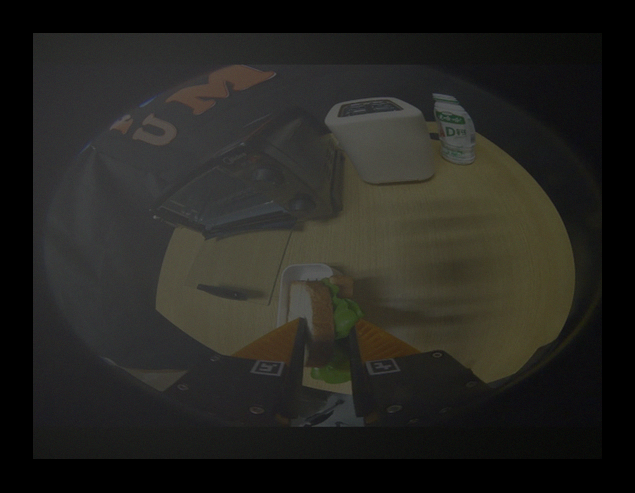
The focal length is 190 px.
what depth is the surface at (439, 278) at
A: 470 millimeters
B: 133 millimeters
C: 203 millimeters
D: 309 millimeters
C
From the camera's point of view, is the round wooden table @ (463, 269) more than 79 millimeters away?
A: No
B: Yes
B
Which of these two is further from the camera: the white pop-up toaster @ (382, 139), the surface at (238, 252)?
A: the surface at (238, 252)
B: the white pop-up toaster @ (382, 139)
A
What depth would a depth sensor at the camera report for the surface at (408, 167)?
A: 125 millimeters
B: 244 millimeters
B
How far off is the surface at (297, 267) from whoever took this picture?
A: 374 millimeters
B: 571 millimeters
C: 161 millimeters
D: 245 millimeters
D
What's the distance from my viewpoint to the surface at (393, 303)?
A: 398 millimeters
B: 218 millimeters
B
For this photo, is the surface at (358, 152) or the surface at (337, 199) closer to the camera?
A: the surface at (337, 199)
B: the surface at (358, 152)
B
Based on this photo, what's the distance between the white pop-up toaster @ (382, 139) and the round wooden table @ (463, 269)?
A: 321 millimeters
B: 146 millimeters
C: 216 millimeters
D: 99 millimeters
C
